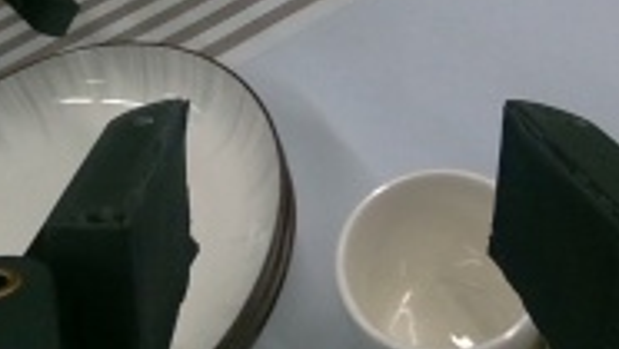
Pixel (464,264) lies at roughly 25.9 cm from the camera.
The distance between the camera and pixel (420,101) comes out to 33.4 cm.
Of pixel (554,280) and pixel (367,108), nearest the camera position is pixel (554,280).
Between pixel (387,98) and pixel (577,314), the nearer to the camera turns out to be pixel (577,314).
